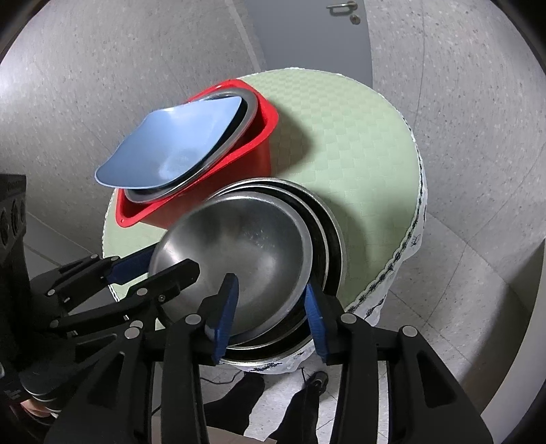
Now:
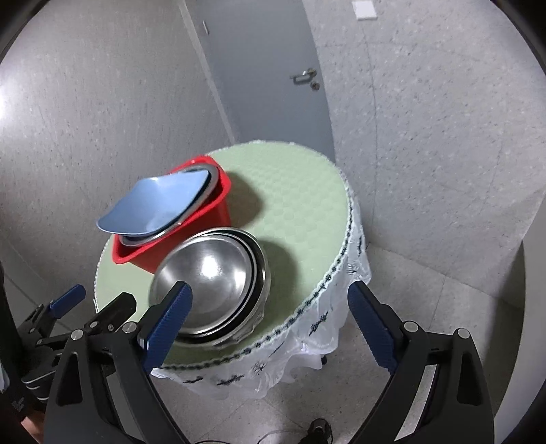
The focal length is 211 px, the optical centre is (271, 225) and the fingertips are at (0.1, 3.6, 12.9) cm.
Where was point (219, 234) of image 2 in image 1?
[260, 189]
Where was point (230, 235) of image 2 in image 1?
[274, 189]
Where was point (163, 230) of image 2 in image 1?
[183, 181]
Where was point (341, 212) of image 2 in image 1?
[412, 170]
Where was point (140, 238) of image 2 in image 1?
[152, 191]
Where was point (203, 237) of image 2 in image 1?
[237, 193]
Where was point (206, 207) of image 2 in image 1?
[242, 149]
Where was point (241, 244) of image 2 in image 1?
[292, 207]
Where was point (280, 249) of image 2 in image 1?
[338, 208]
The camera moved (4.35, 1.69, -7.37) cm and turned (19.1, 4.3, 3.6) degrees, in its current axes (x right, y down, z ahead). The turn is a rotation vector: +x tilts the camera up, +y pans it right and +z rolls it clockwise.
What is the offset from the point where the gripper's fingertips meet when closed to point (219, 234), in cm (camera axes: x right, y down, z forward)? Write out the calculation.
Match in image 1: (260, 189)
Lens distortion: small
Without the rotation = (260, 189) rotated by (-19.1, -4.3, -3.6) degrees = (244, 261)
Shift in y = 261 - 234 = 27 px
Pixels from centre = 261 - 225 = 36 px
Depth = (focal length * move down - pixels from centre * move ahead) / shift = (211 * 1.69 - 36 * (-7.37)) / 27 = (356.59 - (-265.32)) / 27 = 621.91 / 27 = 23.0 cm
Right of the camera = (x - centre x) * depth / focal length = (219 - 271) * 23.0 / 211 = -5.7 cm
Down from the camera = (y - centre y) * depth / focal length = (234 - 225) * 23.0 / 211 = 1.0 cm
From the fingertips = (right, down, depth) - fingertips = (-5.7, 1.0, 23.0) - (0.1, 3.6, 12.9) = (-5.8, -2.6, 10.1) cm
Would closing now pinch that exact spot? no
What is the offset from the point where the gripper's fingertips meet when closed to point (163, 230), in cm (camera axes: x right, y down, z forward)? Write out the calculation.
Match in image 1: (183, 181)
Lens distortion: too large to triangulate
Depth by eye ≈ 24.7 cm
Right of the camera ≈ -13.8 cm
Down from the camera ≈ 0.7 cm
From the fingertips = (right, down, depth) - fingertips = (-13.8, 0.7, 24.7) - (0.1, 3.6, 12.9) = (-13.9, -2.9, 11.8) cm
Would closing now pinch that exact spot? no
